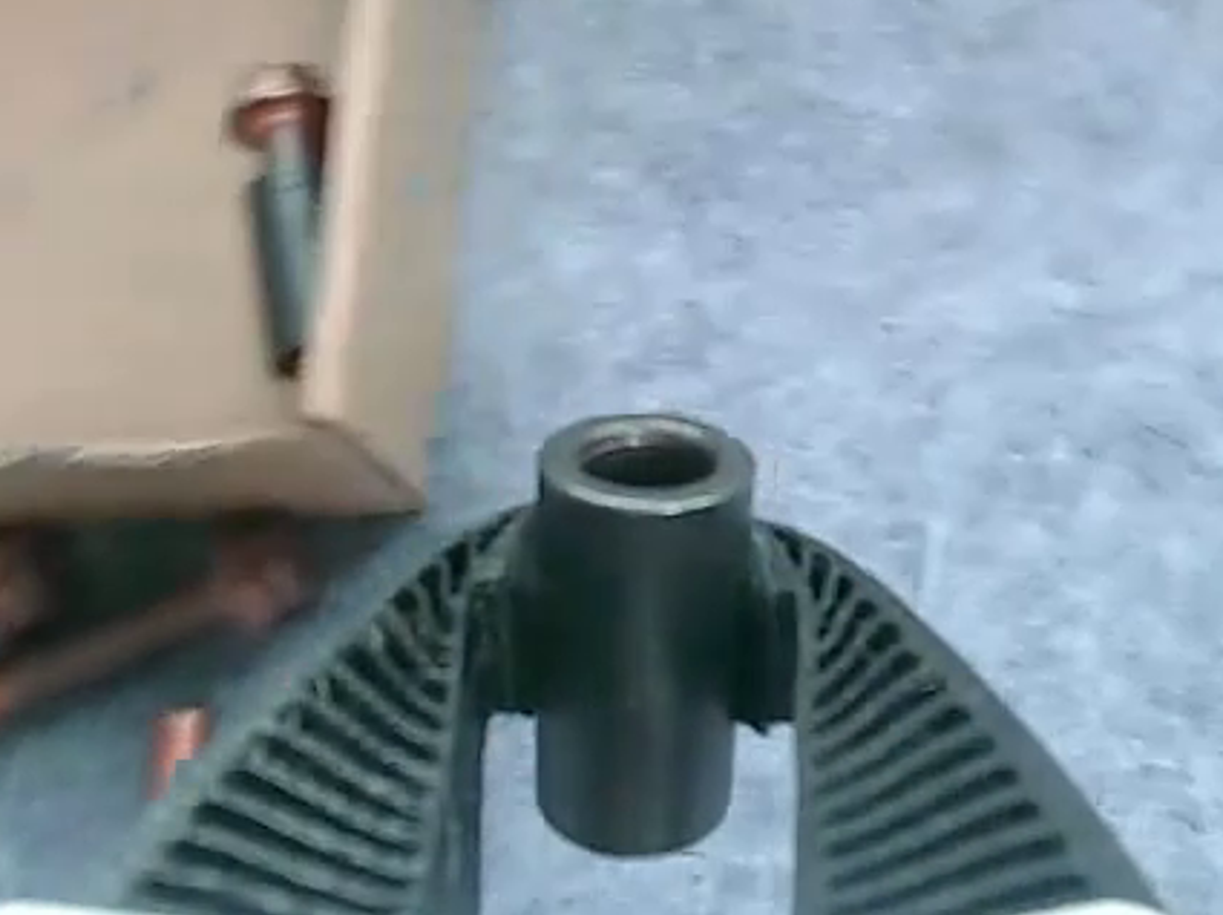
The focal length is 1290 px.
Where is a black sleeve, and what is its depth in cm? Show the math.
Pixel: (637, 683)
Endpoints: (613, 418), (660, 853)
Apparent size = √((660 - 613)² + (853 - 418)²) = 438 px
Real size ≈ 3.9 cm
Distance = focal length · real size / apparent size = 1290 · 3.9 / 438 = 11.5 cm
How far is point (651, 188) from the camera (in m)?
0.243
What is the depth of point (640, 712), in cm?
11.1
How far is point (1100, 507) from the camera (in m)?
0.215
